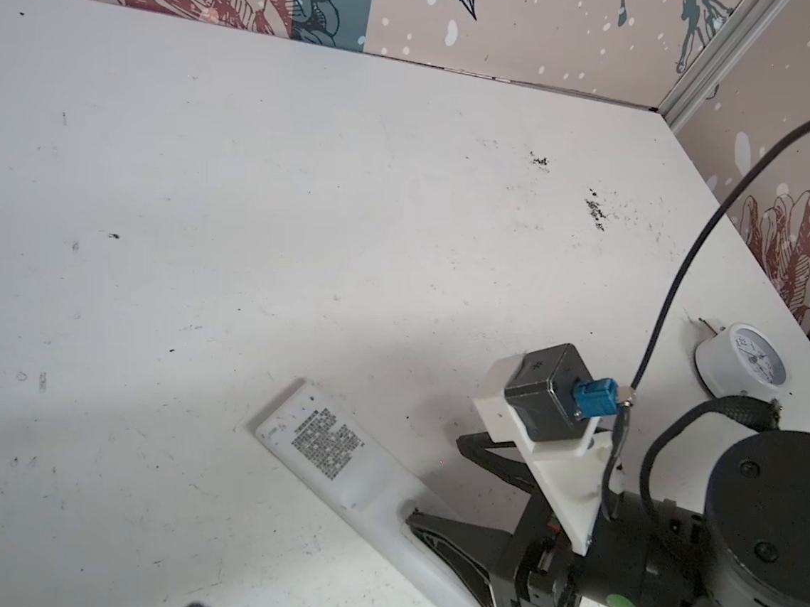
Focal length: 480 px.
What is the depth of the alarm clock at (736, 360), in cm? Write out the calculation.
Real size ≈ 9.4 cm
Edges: (695, 358), (784, 363)
Apparent size = √((784 - 695)² + (363 - 358)²) = 89 px
Depth = focal length · real size / apparent size = 480 · 9.4 / 89 = 50.7 cm
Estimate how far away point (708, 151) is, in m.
0.816
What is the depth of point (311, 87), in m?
0.497
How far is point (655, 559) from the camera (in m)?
0.229
